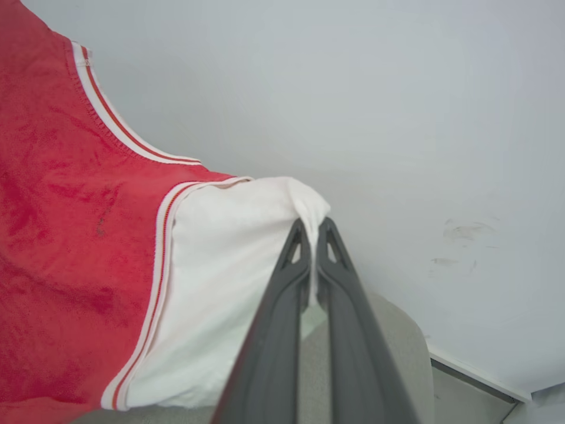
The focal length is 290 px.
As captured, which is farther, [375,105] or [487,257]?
[487,257]

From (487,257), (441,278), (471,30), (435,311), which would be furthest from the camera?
(435,311)

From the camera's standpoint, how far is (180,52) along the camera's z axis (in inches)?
19.64

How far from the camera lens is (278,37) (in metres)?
0.428

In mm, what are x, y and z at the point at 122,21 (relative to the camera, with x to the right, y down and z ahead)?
(-276, -329, 502)

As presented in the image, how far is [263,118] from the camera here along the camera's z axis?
1.697 ft

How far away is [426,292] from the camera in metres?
0.635

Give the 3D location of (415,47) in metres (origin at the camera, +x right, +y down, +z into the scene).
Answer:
(0.181, -0.225, 0.369)

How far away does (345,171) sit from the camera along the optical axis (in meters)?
0.523

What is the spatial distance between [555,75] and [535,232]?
0.269 m

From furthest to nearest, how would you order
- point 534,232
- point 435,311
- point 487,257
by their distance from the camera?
point 435,311
point 487,257
point 534,232

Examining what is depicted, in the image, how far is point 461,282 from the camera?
581 millimetres

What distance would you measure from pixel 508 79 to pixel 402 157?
7.00 inches

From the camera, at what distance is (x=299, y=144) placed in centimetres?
52.4

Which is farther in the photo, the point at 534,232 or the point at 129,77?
the point at 129,77

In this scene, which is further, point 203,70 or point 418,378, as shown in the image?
point 203,70

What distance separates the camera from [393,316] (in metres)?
0.481

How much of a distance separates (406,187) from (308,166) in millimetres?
185

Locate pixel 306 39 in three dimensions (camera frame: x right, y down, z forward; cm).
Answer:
(3.6, -25.6, 41.4)

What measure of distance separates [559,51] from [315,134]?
1.155ft

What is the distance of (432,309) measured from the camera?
661mm

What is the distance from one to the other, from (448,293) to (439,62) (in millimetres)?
490

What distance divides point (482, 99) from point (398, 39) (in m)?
0.146
